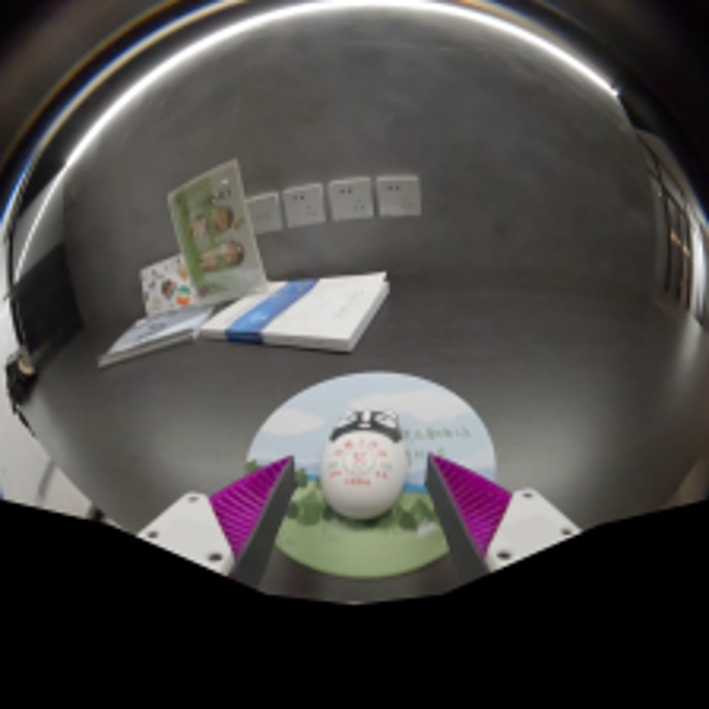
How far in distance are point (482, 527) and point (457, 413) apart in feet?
0.588

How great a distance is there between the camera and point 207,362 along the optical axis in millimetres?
395

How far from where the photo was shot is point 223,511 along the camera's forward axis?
0.299 feet

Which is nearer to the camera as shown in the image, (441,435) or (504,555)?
(504,555)

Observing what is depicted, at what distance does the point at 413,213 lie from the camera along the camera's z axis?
533mm

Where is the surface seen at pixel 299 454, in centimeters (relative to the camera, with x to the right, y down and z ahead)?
(-4.9, 8.9, 23.0)

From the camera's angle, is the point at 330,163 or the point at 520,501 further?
the point at 330,163

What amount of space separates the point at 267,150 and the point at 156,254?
44.9 centimetres

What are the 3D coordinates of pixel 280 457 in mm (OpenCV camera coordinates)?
(-67, 92, 229)

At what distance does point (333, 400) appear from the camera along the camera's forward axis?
0.947 feet

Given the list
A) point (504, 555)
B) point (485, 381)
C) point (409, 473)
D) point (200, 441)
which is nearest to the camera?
point (504, 555)

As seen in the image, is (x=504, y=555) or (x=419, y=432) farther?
(x=419, y=432)

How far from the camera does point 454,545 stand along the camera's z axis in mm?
86

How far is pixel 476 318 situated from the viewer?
41.9 cm

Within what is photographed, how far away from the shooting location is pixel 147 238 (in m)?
0.592

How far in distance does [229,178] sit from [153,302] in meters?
0.429

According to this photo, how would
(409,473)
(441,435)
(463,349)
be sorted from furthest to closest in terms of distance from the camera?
(463,349), (441,435), (409,473)

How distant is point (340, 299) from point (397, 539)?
1.271 feet

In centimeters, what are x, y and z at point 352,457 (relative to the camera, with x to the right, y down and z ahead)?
(-0.1, 7.1, 18.1)

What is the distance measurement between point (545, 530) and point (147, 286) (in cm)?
90.7

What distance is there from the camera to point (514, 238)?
529mm

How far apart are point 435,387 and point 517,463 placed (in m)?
0.123

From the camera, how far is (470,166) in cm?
45.7
